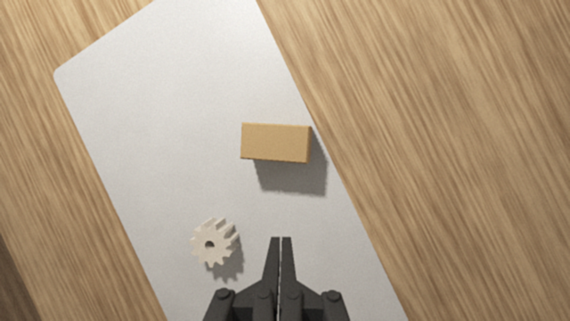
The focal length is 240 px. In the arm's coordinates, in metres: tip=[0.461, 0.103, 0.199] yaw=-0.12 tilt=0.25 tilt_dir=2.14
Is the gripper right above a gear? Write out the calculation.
Gear: at (220, 239)
Where the gripper would land: (301, 202)
Error right in the image ≈ -0.074 m
Error up in the image ≈ -0.034 m
Image right, in the arm's axes = (cos(yaw), sin(yaw)) = (cos(-0.12), sin(-0.12)) = (0.993, -0.120)
Image up, in the arm's axes = (-sin(yaw), cos(yaw)) = (0.120, 0.993)
Move = error right * image right + error up * image up = -0.074 * (0.993, -0.120) + (-0.034) * (0.120, 0.993) = (-0.078, -0.025) m
Goal = tip + move = (0.461, 0.103) + (-0.078, -0.025) = (0.383, 0.078) m
Distance to move = sqrt((-0.078)^2 + (-0.025)^2) = 0.082 m
Lined up (within 0.02 m)? 0.082 >= 0.02, so no
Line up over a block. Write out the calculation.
Block: at (276, 142)
Where the gripper would land: (301, 202)
Error right in the image ≈ -0.018 m
Error up in the image ≈ 0.060 m
Image right, in the arm's axes = (cos(yaw), sin(yaw)) = (cos(-0.12), sin(-0.12)) = (0.993, -0.120)
Image up, in the arm's axes = (-sin(yaw), cos(yaw)) = (0.120, 0.993)
Move = error right * image right + error up * image up = -0.018 * (0.993, -0.120) + 0.060 * (0.120, 0.993) = (-0.011, 0.062) m
Goal = tip + move = (0.461, 0.103) + (-0.011, 0.062) = (0.450, 0.165) m
Distance to move = sqrt((-0.011)^2 + 0.062^2) = 0.063 m
Already lined up (within 0.02 m)? 0.063 >= 0.02, so no
